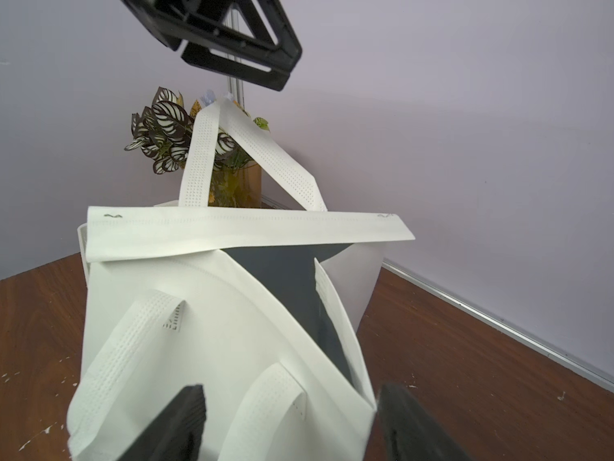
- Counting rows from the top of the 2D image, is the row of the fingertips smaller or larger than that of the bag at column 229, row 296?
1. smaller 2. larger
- 2.
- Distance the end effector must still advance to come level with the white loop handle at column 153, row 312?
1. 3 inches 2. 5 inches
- 1.
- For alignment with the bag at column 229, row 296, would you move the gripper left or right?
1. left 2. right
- 1.
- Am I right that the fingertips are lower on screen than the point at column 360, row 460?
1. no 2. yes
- 1.
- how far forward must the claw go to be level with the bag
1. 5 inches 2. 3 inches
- 2.
